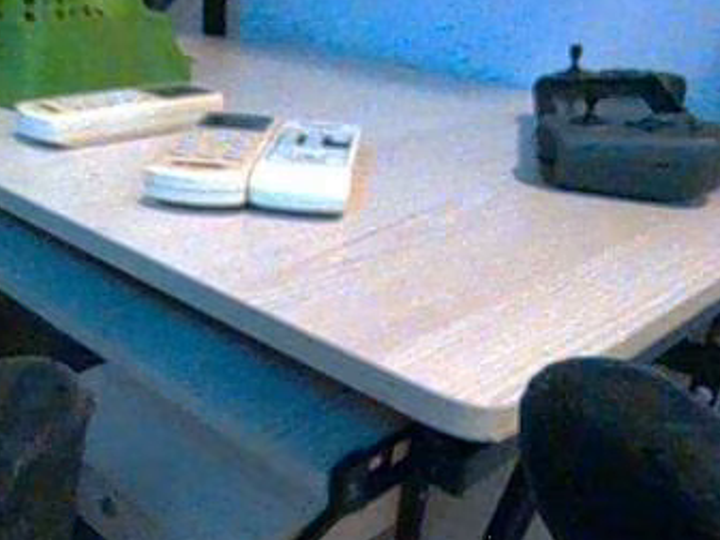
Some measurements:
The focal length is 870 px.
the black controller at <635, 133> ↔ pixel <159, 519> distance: 47.1 centimeters
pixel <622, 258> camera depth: 37.8 centimeters
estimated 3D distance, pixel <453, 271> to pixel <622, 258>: 7.9 centimeters
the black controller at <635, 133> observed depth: 43.9 centimeters
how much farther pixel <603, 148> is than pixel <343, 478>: 11.5 centimeters
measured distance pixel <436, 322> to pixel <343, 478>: 7.1 centimeters
